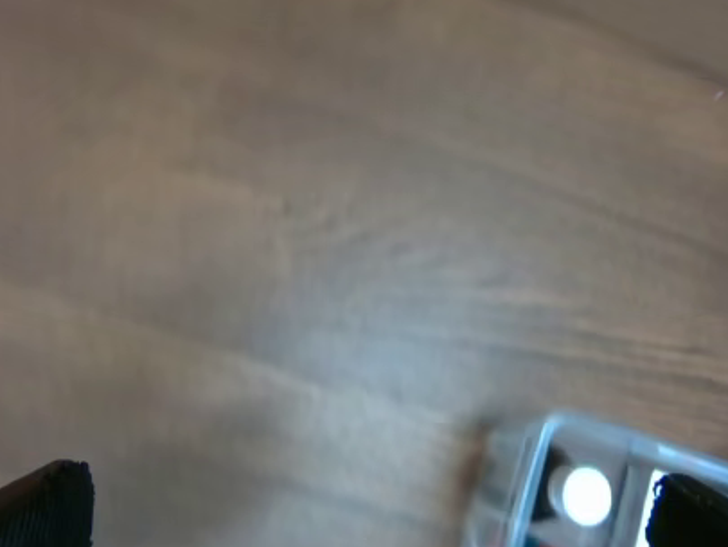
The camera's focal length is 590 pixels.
pixel [284, 89] distance to camera: 463 mm.
depth at pixel [31, 222]: 408 mm.
estimated depth of pixel [646, 8]: 494 mm.
sensor-to-pixel [698, 242] distance: 506 mm.
pixel [31, 222] distance from pixel [700, 216]: 540 mm.
pixel [450, 256] distance to camera: 460 mm.
pixel [700, 216] camera range: 512 mm.
pixel [709, 342] depth estimate: 488 mm.
